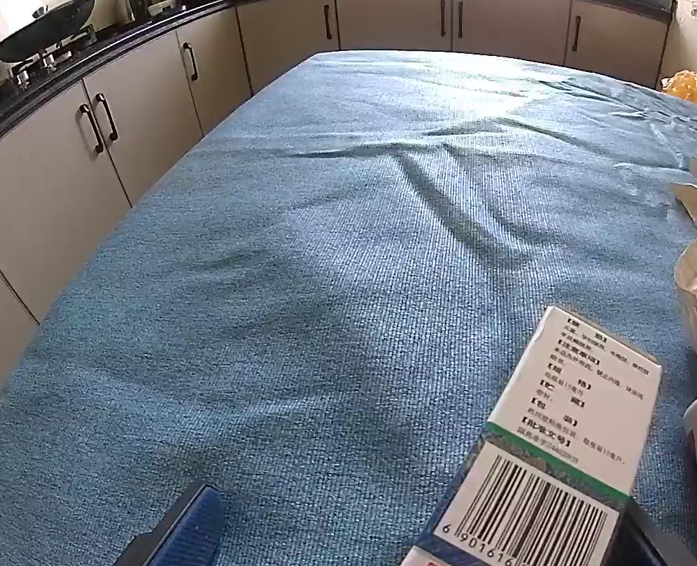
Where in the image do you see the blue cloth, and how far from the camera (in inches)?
(340, 245), 7.2 inches

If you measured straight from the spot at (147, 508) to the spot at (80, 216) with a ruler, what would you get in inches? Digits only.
36.5

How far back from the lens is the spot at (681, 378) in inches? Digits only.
4.6

